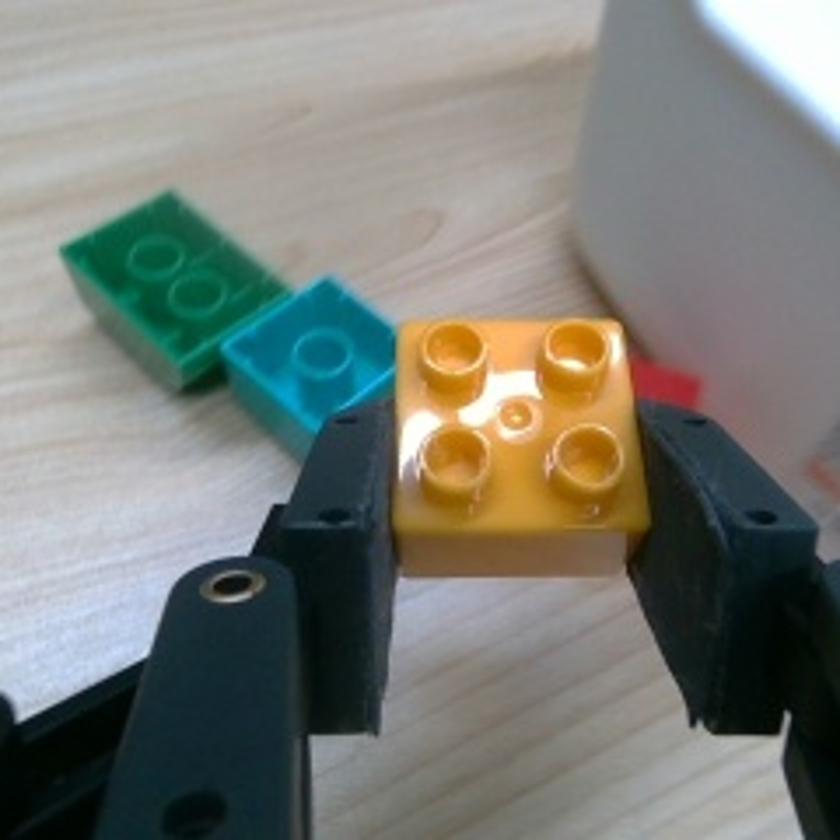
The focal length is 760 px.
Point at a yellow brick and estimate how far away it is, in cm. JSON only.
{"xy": [523, 498], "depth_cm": 9.0}
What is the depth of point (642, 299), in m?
0.18
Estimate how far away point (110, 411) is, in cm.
17.9
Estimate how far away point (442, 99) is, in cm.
25.7
